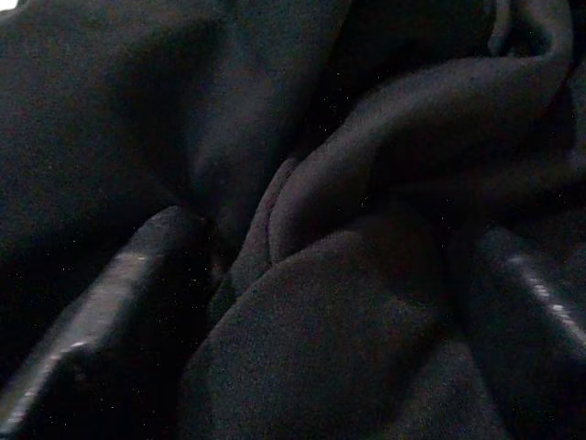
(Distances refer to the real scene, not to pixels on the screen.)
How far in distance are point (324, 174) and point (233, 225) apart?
0.027 metres

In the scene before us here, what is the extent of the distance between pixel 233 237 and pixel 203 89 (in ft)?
0.121

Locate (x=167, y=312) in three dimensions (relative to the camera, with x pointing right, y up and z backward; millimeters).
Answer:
(-24, -18, -71)

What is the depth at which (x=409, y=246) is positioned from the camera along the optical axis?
90 millimetres

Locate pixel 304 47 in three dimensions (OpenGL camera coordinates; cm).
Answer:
(0.2, 3.7, -8.0)

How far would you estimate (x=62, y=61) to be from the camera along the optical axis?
81mm

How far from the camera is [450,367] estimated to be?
0.080 meters

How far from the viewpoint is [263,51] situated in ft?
0.270

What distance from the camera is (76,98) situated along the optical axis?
0.261 ft

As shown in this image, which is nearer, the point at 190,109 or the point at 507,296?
the point at 507,296

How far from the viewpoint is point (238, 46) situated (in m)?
0.085

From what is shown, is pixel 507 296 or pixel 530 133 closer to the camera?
pixel 507 296

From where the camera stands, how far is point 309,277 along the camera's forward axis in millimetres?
75

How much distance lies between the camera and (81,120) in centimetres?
8.0

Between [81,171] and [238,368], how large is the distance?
0.052 meters

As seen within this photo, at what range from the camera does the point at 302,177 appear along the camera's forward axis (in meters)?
0.078

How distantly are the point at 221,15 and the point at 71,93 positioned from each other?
3.7cm

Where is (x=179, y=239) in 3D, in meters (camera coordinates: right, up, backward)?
(-0.023, -0.005, -0.076)

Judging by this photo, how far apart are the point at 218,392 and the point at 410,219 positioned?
0.059 metres

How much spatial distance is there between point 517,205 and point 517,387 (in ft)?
0.165
